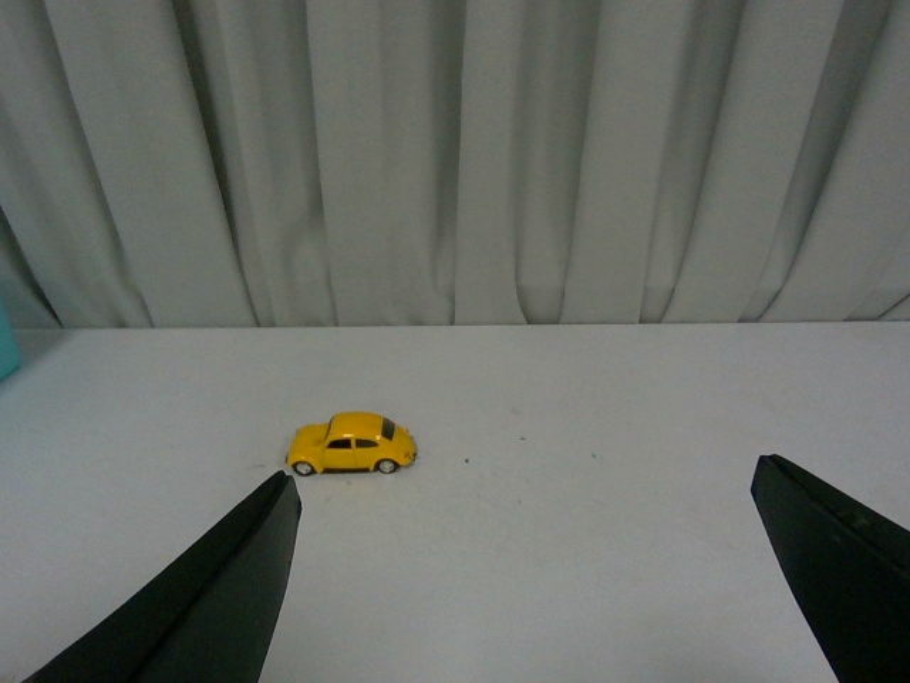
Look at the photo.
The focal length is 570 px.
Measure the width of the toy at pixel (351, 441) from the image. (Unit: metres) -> My estimate is 0.045m.
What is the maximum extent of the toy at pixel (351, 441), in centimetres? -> My estimate is 9.6cm.
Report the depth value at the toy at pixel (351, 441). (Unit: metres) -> The depth is 0.433m.
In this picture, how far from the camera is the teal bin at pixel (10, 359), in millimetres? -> Roughly 598mm from the viewpoint.
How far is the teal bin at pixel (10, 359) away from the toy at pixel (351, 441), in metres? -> 0.432m
